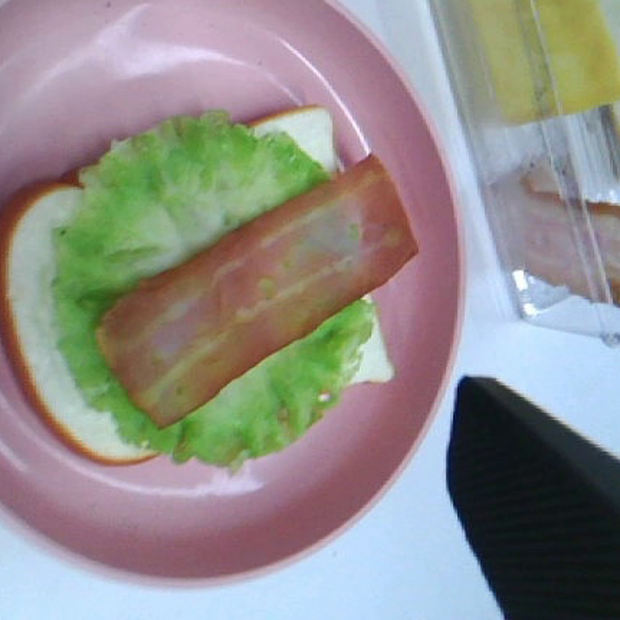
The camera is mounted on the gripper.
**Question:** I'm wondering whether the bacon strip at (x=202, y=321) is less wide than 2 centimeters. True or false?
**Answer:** False

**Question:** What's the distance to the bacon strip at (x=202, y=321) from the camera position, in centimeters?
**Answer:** ~22.7 centimeters

